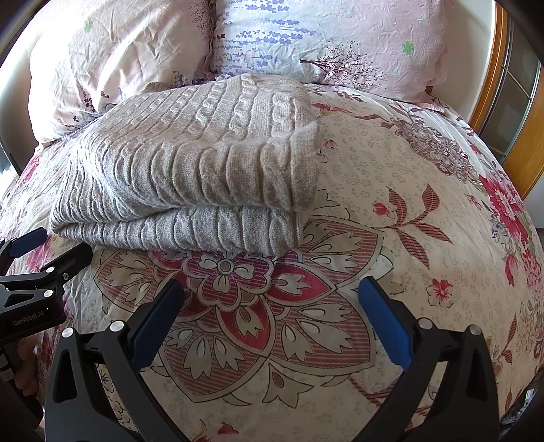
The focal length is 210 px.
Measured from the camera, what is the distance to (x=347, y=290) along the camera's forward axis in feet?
0.362

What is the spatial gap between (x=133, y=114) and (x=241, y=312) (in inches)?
7.17

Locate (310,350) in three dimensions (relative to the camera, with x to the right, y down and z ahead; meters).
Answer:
(0.021, 0.067, 0.092)

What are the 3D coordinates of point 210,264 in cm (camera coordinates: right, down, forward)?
(-3.6, 2.6, 12.1)

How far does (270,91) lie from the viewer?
0.139 metres

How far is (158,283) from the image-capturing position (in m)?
0.113

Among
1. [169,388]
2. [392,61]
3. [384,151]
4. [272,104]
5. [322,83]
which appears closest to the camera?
[169,388]

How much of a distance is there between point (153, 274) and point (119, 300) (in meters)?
0.032

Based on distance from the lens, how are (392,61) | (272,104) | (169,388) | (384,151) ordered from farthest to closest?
(392,61)
(384,151)
(272,104)
(169,388)

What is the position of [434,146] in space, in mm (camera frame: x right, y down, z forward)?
(219, -101, 203)

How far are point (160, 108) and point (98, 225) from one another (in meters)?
0.107

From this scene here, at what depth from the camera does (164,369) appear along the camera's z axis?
8.3 cm

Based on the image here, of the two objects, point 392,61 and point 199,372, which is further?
point 392,61

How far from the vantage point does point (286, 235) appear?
0.322 ft

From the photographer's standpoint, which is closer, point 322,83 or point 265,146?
point 265,146

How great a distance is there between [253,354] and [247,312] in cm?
2.4

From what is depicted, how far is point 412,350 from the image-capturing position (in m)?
0.053

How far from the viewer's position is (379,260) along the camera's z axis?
4.69 inches

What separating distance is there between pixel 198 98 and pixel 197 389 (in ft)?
0.672

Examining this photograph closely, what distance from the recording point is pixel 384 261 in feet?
0.389

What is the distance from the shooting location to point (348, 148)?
182mm

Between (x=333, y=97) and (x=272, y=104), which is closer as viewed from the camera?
(x=272, y=104)

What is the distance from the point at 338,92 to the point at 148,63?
0.979 ft
